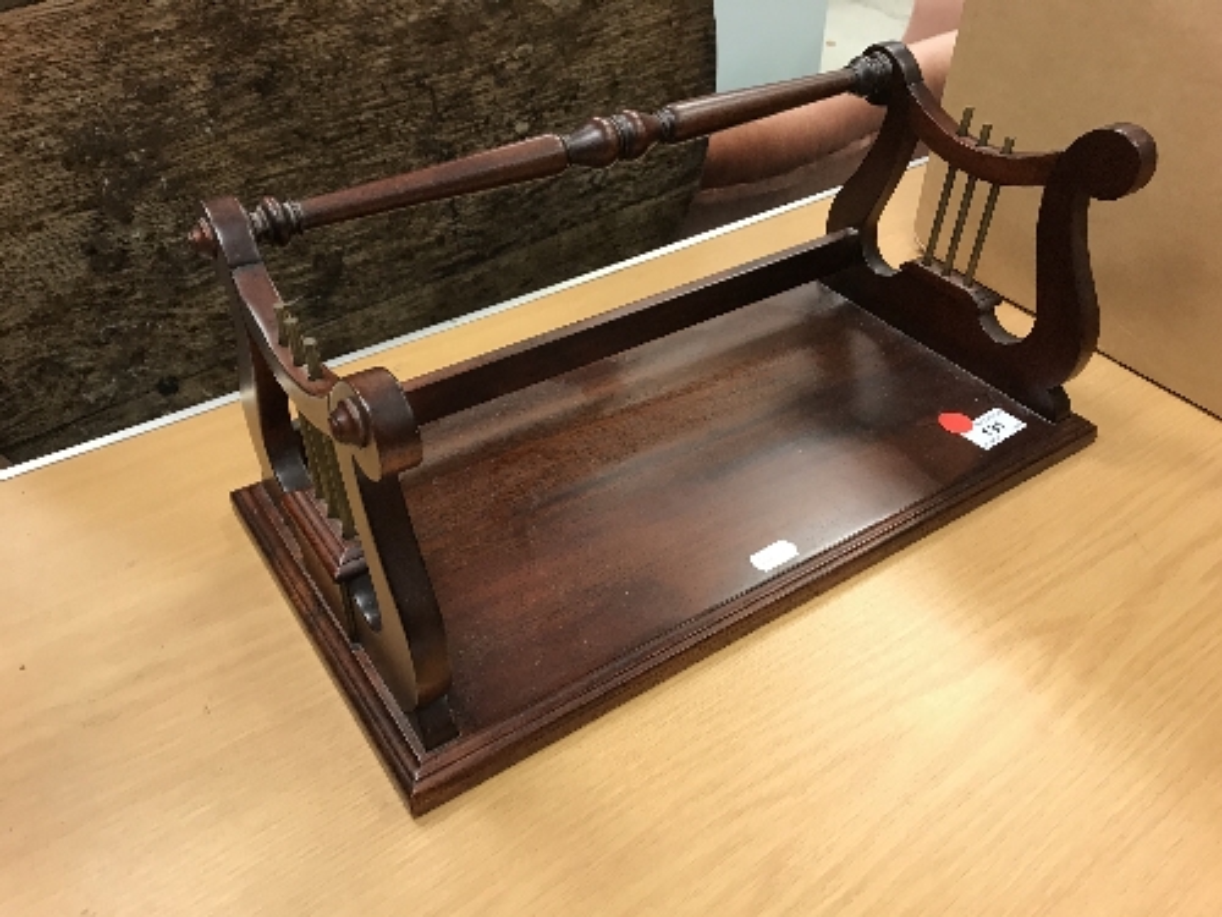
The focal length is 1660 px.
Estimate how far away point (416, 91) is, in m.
0.977
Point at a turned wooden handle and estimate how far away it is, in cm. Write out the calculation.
Location: (558, 152)
Edges: (191, 240), (885, 69)
Apparent size = √((885 − 191)² + (240 − 69)²) = 715 px
True size ≈ 33.3 cm
Depth = focal length × true size / apparent size = 1660 × 33.3 / 715 = 77.3 cm
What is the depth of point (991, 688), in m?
0.754
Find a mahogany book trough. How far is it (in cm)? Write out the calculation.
Location: (653, 434)
Edges: (287, 588), (1152, 169)
Apparent size = √((1152 − 287)² + (588 − 169)²) = 961 px
True size ≈ 47.2 cm
Depth = focal length × true size / apparent size = 1660 × 47.2 / 961 = 81.5 cm
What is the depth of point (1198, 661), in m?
0.769
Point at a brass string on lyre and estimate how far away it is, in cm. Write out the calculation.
Location: (964, 209)
Edges: (949, 275), (973, 111)
Apparent size = √((973 − 949)² + (275 − 111)²) = 166 px
True size ≈ 9.0 cm
Depth = focal length × true size / apparent size = 1660 × 9.0 / 166 = 90.0 cm
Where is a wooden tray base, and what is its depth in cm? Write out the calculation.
Location: (658, 512)
Edges: (328, 659), (1076, 416)
Apparent size = √((1076 − 328)² + (659 − 416)²) = 786 px
True size ≈ 38.9 cm
Depth = focal length × true size / apparent size = 1660 × 38.9 / 786 = 82.2 cm
